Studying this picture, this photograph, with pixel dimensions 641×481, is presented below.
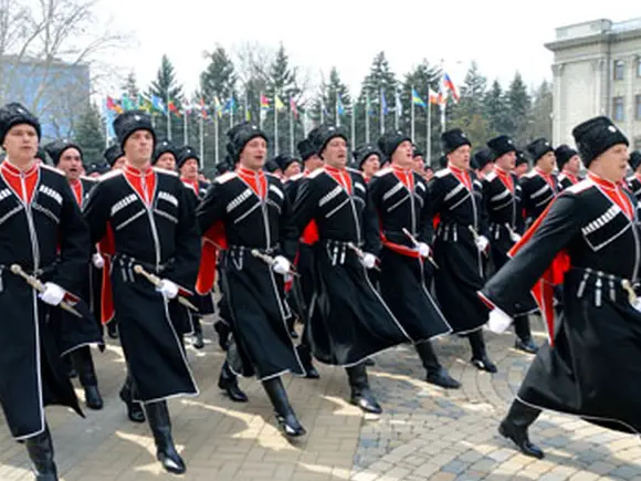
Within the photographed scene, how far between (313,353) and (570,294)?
2601 millimetres

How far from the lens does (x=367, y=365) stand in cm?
739

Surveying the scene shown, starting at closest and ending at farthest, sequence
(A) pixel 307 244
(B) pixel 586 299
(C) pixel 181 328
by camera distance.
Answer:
(B) pixel 586 299
(C) pixel 181 328
(A) pixel 307 244

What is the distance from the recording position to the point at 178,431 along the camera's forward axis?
5.50 metres

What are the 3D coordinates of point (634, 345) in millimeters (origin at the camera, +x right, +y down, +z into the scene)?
(1916, 640, 4156)

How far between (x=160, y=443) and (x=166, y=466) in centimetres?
17

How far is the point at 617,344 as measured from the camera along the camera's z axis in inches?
162

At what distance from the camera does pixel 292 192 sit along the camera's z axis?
777 cm

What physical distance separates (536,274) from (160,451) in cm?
283

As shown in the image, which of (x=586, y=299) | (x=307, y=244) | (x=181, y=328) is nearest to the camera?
(x=586, y=299)

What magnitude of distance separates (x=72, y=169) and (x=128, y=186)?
3.43m

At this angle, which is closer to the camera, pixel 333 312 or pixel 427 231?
pixel 333 312

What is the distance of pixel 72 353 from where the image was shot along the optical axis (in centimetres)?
640

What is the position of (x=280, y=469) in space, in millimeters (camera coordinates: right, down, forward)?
(-279, 1583, 4693)

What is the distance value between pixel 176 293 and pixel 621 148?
10.4ft

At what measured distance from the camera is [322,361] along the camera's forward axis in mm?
6172

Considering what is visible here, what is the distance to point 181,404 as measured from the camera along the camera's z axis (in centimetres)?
620

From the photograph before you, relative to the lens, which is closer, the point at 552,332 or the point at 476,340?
the point at 552,332

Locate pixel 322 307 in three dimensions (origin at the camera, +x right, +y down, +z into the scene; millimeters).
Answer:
(15, 616, 6200)

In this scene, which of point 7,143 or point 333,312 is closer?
point 7,143

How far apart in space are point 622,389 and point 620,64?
67629 millimetres

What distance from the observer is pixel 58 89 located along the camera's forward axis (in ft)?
123

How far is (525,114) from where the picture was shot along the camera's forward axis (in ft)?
257
